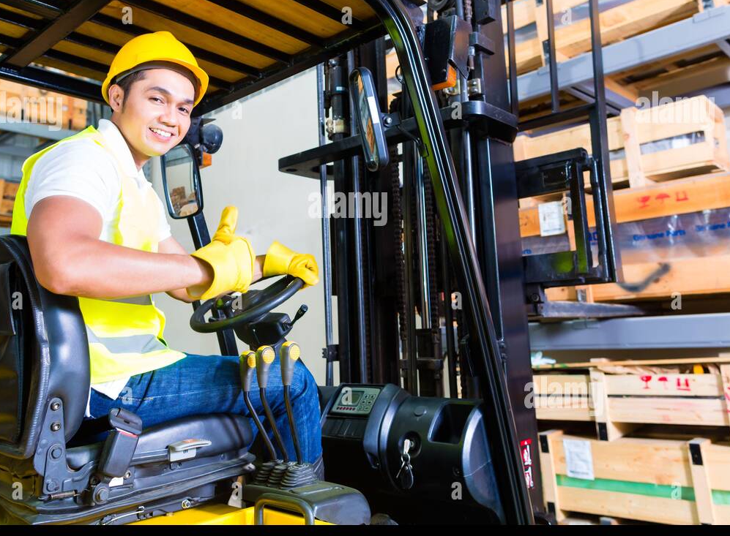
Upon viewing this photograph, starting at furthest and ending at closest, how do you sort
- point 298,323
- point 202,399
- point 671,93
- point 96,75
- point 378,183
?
point 298,323, point 671,93, point 378,183, point 96,75, point 202,399

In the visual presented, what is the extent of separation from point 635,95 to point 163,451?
14.5 feet

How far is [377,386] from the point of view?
266 centimetres

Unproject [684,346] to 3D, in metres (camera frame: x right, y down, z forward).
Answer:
(1.79, 0.44, 3.71)

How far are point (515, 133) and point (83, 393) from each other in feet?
7.50

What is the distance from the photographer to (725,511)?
3.42 m

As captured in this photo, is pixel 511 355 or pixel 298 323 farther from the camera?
pixel 298 323

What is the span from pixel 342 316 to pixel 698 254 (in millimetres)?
2042

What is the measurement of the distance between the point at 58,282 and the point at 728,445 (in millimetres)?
3472

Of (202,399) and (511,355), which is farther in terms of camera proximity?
(511,355)

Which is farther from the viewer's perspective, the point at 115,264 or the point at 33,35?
the point at 33,35

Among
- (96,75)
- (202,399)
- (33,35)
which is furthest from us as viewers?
(96,75)

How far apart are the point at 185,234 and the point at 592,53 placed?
19.5 ft

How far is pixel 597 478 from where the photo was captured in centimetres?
386

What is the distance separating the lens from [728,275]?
3550mm

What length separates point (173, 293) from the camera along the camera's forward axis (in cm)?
220

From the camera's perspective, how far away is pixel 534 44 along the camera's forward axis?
4133 millimetres

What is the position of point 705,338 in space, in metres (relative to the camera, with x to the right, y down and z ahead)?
(1.85, 0.38, 3.61)

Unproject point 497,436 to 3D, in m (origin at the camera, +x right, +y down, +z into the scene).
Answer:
(0.42, 0.53, 2.08)

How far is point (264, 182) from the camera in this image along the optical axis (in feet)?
23.4

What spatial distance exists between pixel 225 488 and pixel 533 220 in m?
2.79

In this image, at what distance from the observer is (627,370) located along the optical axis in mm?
3864

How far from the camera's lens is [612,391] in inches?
152
